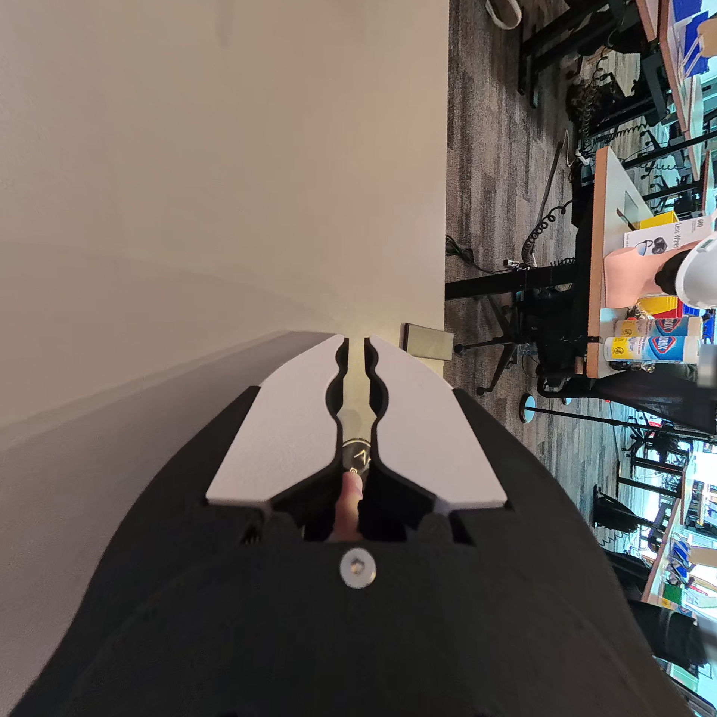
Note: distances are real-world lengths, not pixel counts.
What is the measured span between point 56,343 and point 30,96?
7.2 centimetres

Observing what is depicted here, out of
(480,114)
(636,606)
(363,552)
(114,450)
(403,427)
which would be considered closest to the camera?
(363,552)

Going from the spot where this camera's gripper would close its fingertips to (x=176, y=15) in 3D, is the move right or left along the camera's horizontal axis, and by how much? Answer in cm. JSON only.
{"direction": "left", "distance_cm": 6.5}

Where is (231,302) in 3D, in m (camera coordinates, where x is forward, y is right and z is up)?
(0.125, -0.053, 0.023)

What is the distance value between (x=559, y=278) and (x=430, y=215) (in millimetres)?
1188

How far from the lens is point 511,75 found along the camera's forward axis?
6.893 feet

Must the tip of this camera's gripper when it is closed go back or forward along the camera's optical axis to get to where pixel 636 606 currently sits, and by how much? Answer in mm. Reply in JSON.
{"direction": "forward", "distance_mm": 1421}

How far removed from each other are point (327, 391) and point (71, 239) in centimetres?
9.4

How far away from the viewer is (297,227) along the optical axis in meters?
0.141

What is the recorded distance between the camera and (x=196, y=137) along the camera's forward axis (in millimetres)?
115

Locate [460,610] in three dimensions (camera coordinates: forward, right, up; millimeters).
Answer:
(45, 15, -38)

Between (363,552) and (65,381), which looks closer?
(363,552)

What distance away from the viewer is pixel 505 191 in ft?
6.946

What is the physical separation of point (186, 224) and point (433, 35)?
1.159 feet

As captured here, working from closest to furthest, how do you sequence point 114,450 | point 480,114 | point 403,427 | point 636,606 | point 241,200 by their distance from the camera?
1. point 403,427
2. point 114,450
3. point 241,200
4. point 636,606
5. point 480,114

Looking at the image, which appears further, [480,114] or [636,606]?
[480,114]

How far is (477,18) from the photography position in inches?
71.32

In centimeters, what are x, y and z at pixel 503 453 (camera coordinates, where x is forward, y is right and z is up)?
(7.4, 3.6, -2.4)

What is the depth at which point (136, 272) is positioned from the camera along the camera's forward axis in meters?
0.105

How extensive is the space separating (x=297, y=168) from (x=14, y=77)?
0.296 feet

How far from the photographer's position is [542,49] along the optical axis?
232.8cm

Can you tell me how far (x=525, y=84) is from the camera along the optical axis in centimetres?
217.0

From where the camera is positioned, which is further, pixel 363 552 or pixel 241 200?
pixel 241 200

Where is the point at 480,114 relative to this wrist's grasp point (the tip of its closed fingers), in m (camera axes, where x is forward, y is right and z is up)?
(1.730, 0.758, 1.512)

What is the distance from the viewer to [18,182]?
8.7 centimetres

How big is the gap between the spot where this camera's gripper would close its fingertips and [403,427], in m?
0.069

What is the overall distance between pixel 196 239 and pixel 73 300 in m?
0.045
